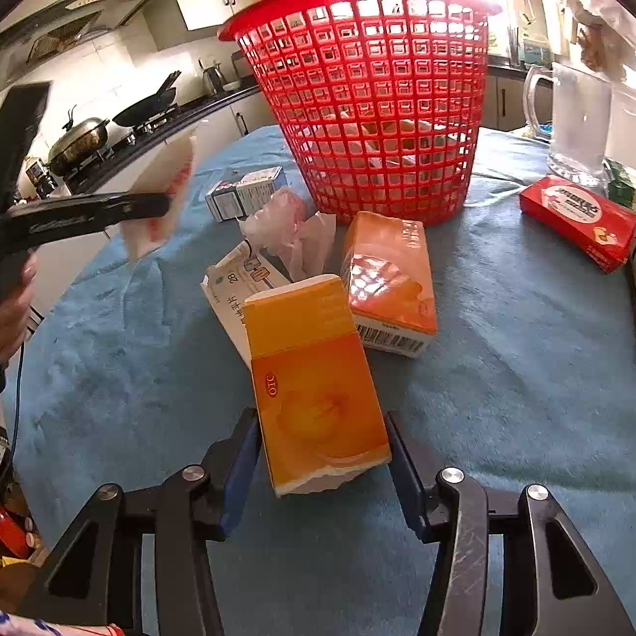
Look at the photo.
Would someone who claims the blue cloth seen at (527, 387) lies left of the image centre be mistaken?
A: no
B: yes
B
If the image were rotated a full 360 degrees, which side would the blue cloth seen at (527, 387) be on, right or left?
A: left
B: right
B
